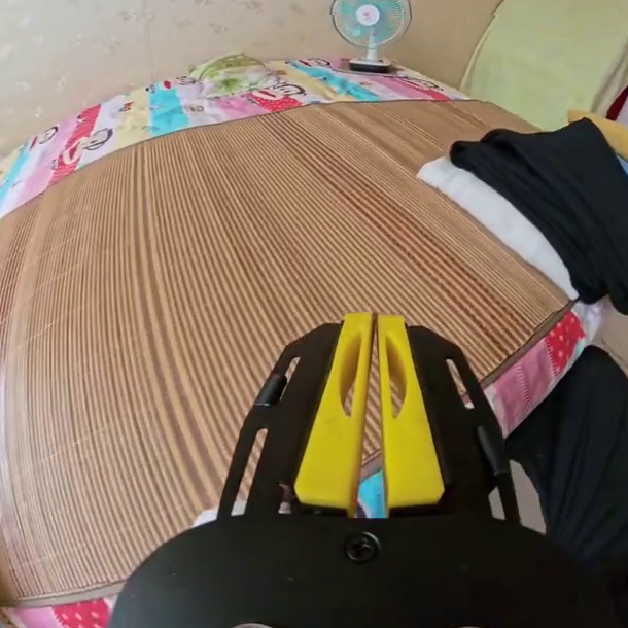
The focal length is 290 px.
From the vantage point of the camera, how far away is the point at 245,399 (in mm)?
306

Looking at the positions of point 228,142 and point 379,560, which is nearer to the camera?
point 379,560

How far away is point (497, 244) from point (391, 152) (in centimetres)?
36.1

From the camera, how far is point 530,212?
40.9 centimetres

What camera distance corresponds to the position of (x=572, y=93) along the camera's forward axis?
1.028 metres

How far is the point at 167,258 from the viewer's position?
0.428m

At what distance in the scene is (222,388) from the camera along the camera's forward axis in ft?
1.025

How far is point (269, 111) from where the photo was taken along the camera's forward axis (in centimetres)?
81.0

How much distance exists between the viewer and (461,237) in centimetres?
45.5

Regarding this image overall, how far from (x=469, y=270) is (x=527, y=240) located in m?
0.148

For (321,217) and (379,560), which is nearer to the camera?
(379,560)

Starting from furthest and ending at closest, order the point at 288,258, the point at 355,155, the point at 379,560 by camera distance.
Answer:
the point at 355,155, the point at 288,258, the point at 379,560

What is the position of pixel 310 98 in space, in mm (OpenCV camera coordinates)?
(-49, -776, 895)

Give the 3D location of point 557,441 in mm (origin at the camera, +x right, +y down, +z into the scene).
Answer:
(342, 187, 293)

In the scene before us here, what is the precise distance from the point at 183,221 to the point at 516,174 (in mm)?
619

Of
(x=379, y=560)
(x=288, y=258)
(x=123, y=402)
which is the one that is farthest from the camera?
(x=288, y=258)

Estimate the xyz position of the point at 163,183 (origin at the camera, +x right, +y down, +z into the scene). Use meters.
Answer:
(-0.329, -0.270, 0.550)

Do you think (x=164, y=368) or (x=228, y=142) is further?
(x=228, y=142)

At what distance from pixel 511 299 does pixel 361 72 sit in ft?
4.788

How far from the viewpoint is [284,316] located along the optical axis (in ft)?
1.206

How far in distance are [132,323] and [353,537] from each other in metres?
0.401

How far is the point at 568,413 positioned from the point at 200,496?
1.604ft

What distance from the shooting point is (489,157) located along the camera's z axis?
1.515ft
